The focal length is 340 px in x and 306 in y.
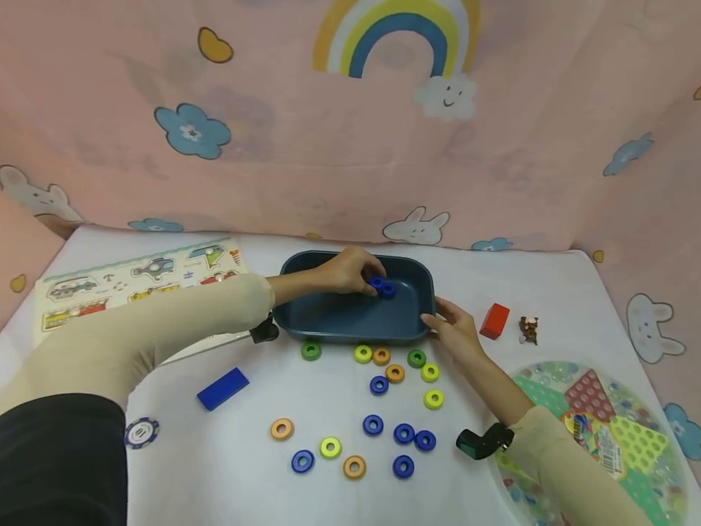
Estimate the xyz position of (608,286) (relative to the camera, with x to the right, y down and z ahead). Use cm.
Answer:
(51.7, 5.4, 63.5)

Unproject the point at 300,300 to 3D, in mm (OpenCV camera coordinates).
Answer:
(-82, 71, 596)

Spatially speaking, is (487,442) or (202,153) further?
(202,153)

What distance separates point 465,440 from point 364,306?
27.2cm

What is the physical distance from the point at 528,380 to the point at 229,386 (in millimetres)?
449

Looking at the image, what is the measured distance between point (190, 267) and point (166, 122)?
0.278 m

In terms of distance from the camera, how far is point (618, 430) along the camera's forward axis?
465mm

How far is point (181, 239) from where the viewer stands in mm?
683

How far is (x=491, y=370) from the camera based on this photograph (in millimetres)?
415

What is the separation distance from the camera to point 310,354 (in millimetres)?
537

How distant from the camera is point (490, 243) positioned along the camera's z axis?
65.8 cm

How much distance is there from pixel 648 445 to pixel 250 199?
2.371ft

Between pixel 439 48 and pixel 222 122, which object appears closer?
pixel 439 48

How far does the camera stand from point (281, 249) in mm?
676

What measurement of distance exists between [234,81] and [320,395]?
0.453m

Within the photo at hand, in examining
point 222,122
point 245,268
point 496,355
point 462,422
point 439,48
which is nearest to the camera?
point 439,48

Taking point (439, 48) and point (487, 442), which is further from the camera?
point (487, 442)

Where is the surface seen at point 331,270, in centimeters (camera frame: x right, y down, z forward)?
(-2.5, 1.1, 47.9)

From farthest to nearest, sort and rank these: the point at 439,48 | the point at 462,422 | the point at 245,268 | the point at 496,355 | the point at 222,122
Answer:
1. the point at 245,268
2. the point at 496,355
3. the point at 462,422
4. the point at 222,122
5. the point at 439,48

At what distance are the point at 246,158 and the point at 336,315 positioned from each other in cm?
29.5

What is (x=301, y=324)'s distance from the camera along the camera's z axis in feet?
1.871

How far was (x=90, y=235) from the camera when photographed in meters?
0.693

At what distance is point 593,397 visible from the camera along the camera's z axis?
49.6 cm
